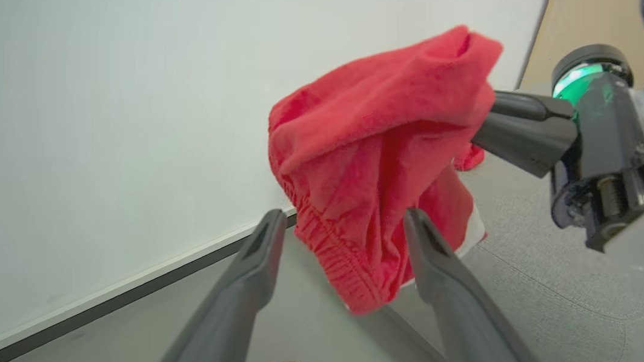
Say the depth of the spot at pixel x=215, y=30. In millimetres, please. About 584 mm from the camera.
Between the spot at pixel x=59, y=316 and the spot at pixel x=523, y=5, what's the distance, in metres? Around 1.925 m, point to point.
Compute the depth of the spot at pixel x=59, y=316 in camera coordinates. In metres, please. Close to 0.603 m.
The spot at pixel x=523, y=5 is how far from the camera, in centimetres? That's 127.8 cm.
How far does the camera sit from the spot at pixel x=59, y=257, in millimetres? I'd say 573 mm.
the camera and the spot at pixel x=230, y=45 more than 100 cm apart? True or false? False
